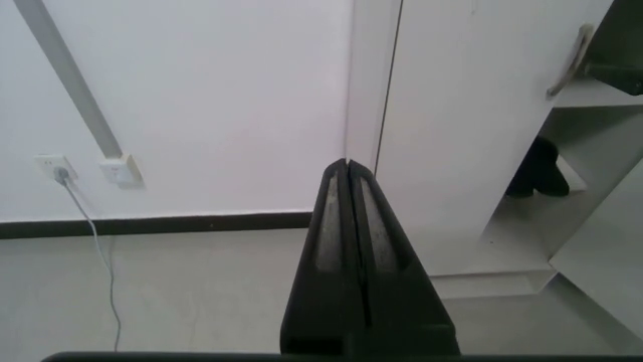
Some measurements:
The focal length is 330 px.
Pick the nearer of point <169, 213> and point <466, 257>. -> Point <466, 257>
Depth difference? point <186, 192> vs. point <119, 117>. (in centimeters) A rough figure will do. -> Around 14 centimetres
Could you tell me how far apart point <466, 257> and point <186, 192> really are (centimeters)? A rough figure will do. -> Around 63 centimetres
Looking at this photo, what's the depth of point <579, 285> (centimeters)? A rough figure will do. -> Around 64 centimetres
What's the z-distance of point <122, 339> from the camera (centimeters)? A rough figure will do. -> Around 69 centimetres
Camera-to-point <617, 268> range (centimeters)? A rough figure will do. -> Around 57 centimetres
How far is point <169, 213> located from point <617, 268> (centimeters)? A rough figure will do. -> Around 94 centimetres
